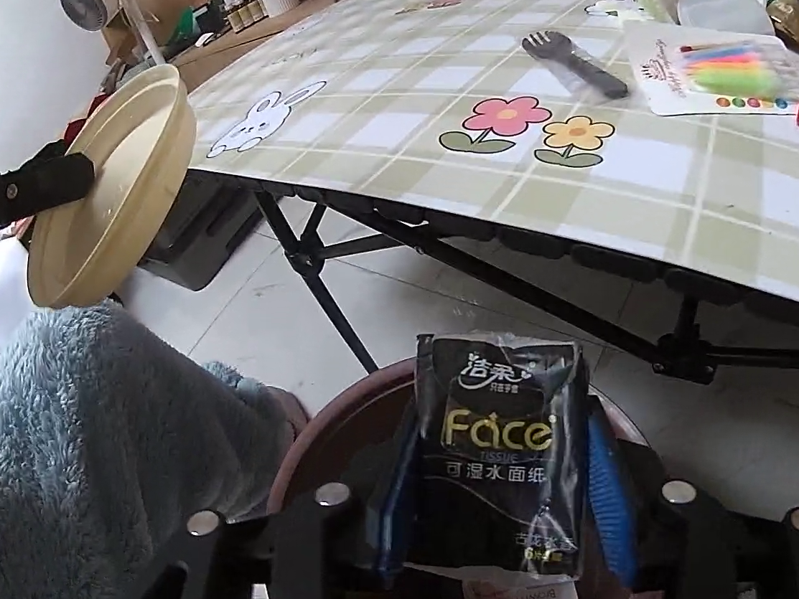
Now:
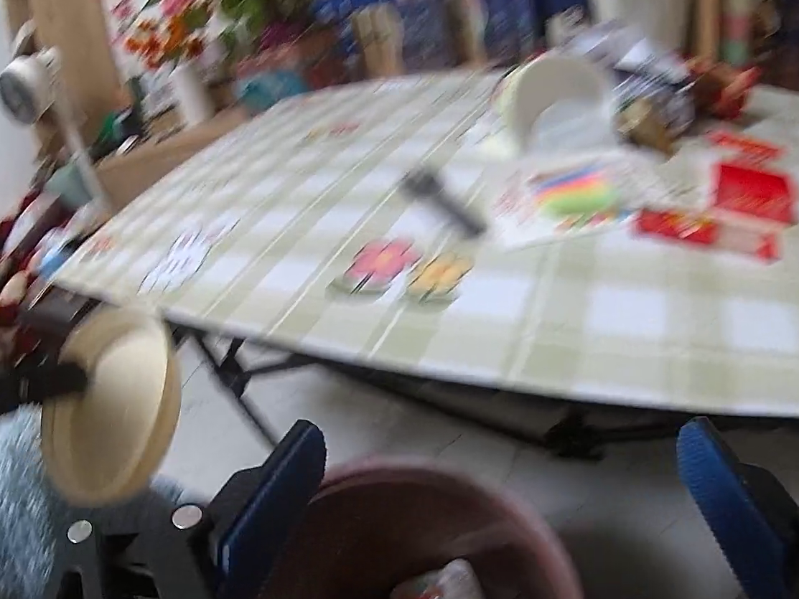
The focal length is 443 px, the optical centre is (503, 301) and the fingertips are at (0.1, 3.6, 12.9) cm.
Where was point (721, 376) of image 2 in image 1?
out of view
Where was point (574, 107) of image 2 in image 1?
out of view
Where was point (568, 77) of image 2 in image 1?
out of view
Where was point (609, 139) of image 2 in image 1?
[760, 26]
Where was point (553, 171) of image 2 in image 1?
[702, 45]
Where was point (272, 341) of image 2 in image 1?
[366, 194]
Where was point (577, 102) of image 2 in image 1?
out of view
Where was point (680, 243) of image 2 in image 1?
out of view
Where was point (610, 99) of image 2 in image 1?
out of view
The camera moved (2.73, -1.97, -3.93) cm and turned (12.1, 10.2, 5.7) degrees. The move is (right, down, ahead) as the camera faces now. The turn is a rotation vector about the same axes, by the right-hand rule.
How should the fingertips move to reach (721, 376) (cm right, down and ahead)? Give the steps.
In image 1: out of view, so can't triangulate
Depth by eye ≈ 16.3 cm
Right of the camera ≈ 8.9 cm
Down from the camera ≈ 3.1 cm
Offset = (right, down, depth) − fingertips = (8.9, 3.1, 16.3) − (0.1, 3.6, 12.9) = (8.8, -0.5, 3.4) cm
Between the fingers? no
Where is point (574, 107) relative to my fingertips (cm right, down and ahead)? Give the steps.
In image 1: out of view, so can't triangulate
Depth by eye ≈ 29.8 cm
Right of the camera ≈ 5.2 cm
Down from the camera ≈ -14.2 cm
Offset = (right, down, depth) − fingertips = (5.2, -14.2, 29.8) − (0.1, 3.6, 12.9) = (5.1, -17.8, 16.9) cm
Between the fingers? no
